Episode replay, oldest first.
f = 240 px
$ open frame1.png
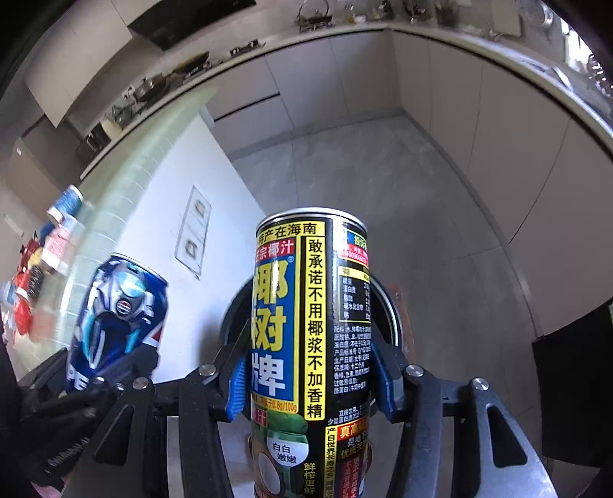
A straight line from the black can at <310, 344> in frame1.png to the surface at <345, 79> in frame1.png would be 1773 mm long.
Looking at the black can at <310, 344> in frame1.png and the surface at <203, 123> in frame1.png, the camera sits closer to the black can at <310, 344> in frame1.png.
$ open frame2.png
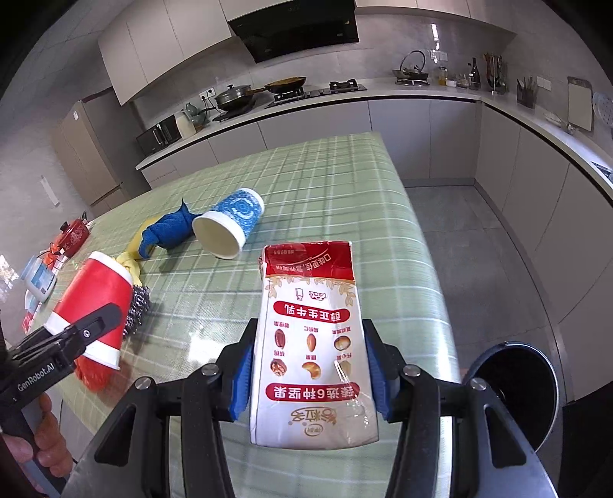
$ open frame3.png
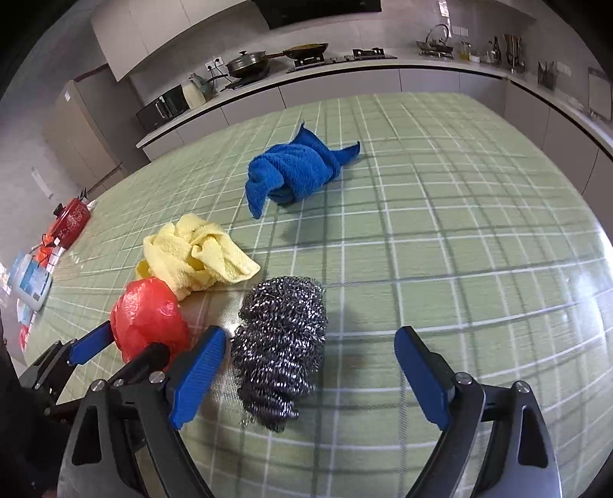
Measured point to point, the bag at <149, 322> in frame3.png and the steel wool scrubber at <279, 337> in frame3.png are 85 mm apart.
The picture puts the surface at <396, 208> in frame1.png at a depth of 1116 mm.
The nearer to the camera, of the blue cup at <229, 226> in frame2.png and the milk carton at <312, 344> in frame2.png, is the milk carton.
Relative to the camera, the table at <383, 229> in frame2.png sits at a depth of 262 mm.
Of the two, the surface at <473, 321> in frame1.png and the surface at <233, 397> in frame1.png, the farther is the surface at <473, 321> in frame1.png.
